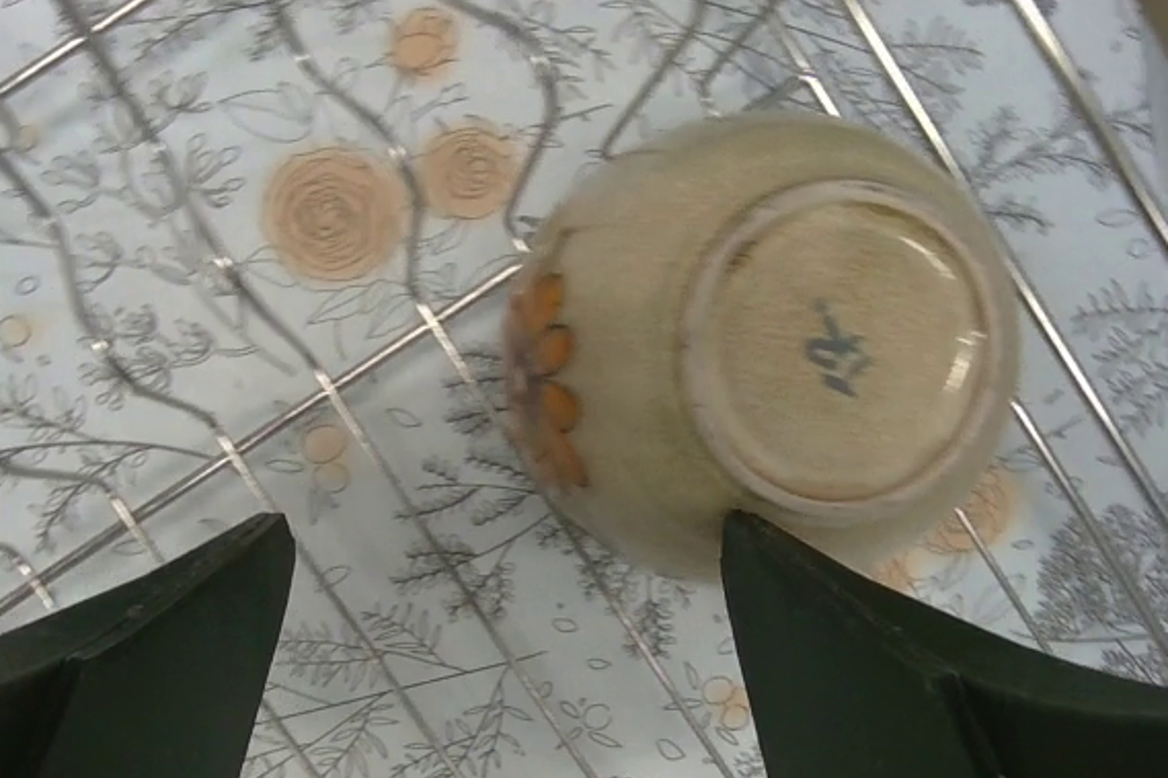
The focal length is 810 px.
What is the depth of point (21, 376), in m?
0.228
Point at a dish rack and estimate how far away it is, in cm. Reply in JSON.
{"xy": [163, 337], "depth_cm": 22.9}
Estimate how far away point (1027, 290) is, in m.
0.237
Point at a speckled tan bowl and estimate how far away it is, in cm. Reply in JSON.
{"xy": [758, 337], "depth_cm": 13.9}
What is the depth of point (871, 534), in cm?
15.1
